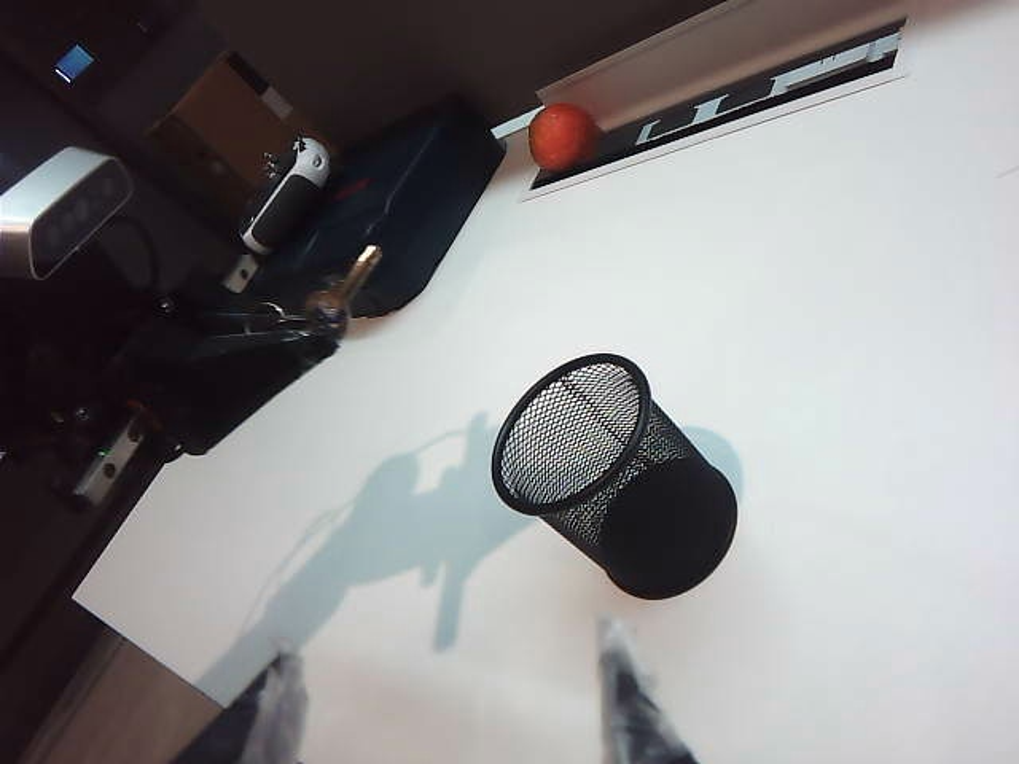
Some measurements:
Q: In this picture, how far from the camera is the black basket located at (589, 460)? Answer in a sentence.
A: The distance from the camera to the black basket located at (589, 460) is 0.393 m.
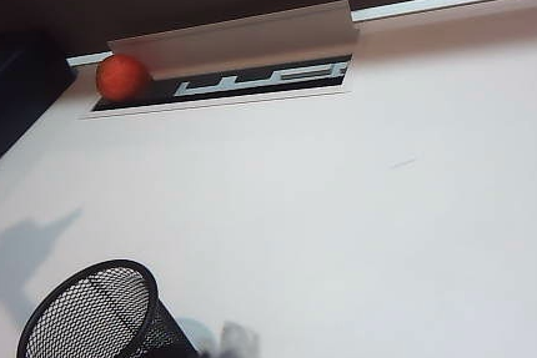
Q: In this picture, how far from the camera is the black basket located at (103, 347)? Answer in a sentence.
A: The distance from the camera to the black basket located at (103, 347) is 0.388 m.
